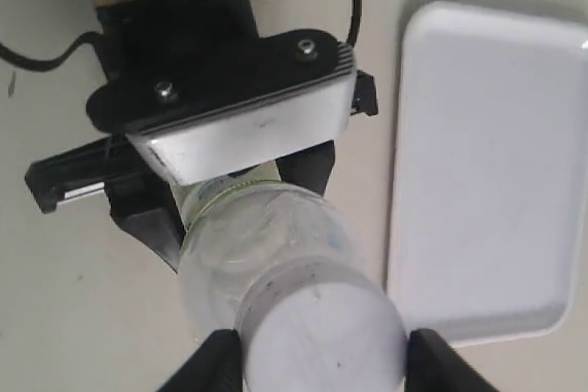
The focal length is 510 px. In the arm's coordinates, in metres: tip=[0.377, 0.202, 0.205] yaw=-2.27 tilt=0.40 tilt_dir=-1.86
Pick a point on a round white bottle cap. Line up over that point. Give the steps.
Round white bottle cap: pixel (323, 360)
Where the gripper would land: (189, 211)
Gap right in the image ≈ -0.008 m (measured parallel to the ground, though from here the point appears right of the landing spot)
Gap up in the image ≈ 0.011 m (measured parallel to the ground, though from here the point appears below the landing spot)
Image right, in the arm's axes = (cos(yaw), sin(yaw)) = (cos(-2.27), sin(-2.27)) = (-0.644, -0.765)
Image up, in the arm's axes = (-sin(yaw), cos(yaw)) = (0.765, -0.644)
Move = gap right · image right + gap up · image up = -0.008 · (-0.644, -0.765) + 0.011 · (0.765, -0.644) = (0.014, -0.001) m
Goal = tip + move = (0.377, 0.202) + (0.014, -0.001) = (0.391, 0.201) m
Length of the move = √(0.014² + (-0.001)²) = 0.014 m
Lined up before the move (within 0.02 m)? 0.014 < 0.02, so yes
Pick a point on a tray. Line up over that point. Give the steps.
Tray: pixel (494, 154)
Where the gripper would land: (189, 211)
Gap right in the image ≈ 0.246 m
Gap up in the image ≈ 0.036 m
Image right, in the arm's axes = (cos(yaw), sin(yaw)) = (cos(-2.27), sin(-2.27)) = (-0.644, -0.765)
Image up, in the arm's axes = (-sin(yaw), cos(yaw)) = (0.765, -0.644)
Move = gap right · image right + gap up · image up = 0.246 · (-0.644, -0.765) + 0.036 · (0.765, -0.644) = (-0.131, -0.211) m
Goal = tip + move = (0.377, 0.202) + (-0.131, -0.211) = (0.246, -0.009) m
Length of the move = √((-0.131)² + (-0.211)²) = 0.248 m
Lined up before the move (within 0.02 m)? 0.248 ≥ 0.02, so no
